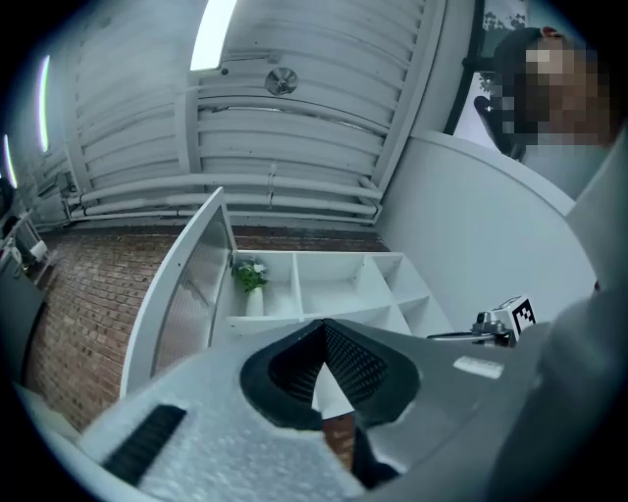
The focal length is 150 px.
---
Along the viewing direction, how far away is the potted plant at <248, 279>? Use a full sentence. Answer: The camera sees the potted plant at <248, 279> at a depth of 24.9 inches.
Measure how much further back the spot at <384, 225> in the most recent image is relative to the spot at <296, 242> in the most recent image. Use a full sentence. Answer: Relative to the spot at <296, 242> in the most recent image, the spot at <384, 225> in the most recent image is further back by 12.1 inches.
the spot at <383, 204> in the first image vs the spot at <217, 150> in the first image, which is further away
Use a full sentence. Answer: Of the spot at <383, 204> in the first image and the spot at <217, 150> in the first image, the one farther from the camera is the spot at <383, 204> in the first image.
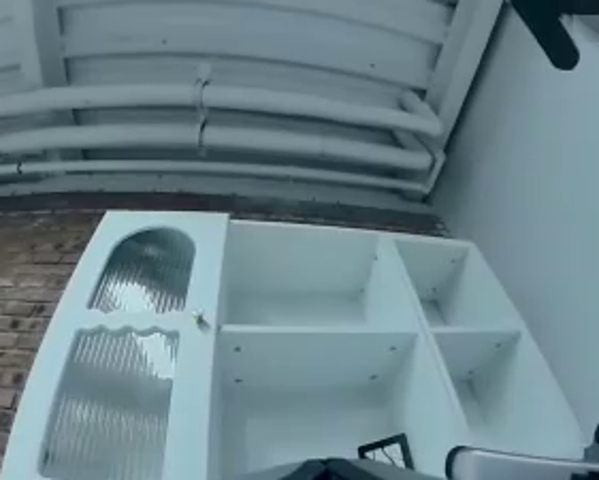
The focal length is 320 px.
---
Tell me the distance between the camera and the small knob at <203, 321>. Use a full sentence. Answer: The depth of the small knob at <203, 321> is 20.5 inches.
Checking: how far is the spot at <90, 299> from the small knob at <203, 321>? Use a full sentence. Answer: distance from the spot at <90, 299> to the small knob at <203, 321> is roughly 8.8 inches
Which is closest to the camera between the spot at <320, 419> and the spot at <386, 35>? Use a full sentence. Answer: Comparing how far the spot at <320, 419> and the spot at <386, 35> are from the camera, the nearer is the spot at <320, 419>.
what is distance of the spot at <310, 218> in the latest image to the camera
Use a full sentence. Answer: The scene depth at the spot at <310, 218> in the latest image is 55.0 inches.
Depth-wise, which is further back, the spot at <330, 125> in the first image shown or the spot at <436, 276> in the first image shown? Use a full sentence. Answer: In terms of distance to the camera, between the spot at <330, 125> in the first image shown and the spot at <436, 276> in the first image shown the larger belongs to the spot at <330, 125> in the first image shown.
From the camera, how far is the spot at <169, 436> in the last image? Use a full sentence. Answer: The depth of the spot at <169, 436> in the last image is 14.2 inches.
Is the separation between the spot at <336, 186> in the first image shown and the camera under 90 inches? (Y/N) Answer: Y.
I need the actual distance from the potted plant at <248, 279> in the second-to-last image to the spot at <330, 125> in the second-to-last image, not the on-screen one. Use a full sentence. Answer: The distance from the potted plant at <248, 279> in the second-to-last image to the spot at <330, 125> in the second-to-last image is 55.7 inches.
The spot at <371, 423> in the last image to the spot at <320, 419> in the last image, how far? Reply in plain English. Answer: Straight-line distance, the spot at <371, 423> in the last image to the spot at <320, 419> in the last image: 4.8 inches.
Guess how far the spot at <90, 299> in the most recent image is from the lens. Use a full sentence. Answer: The range from the camera to the spot at <90, 299> in the most recent image is 20.8 inches.
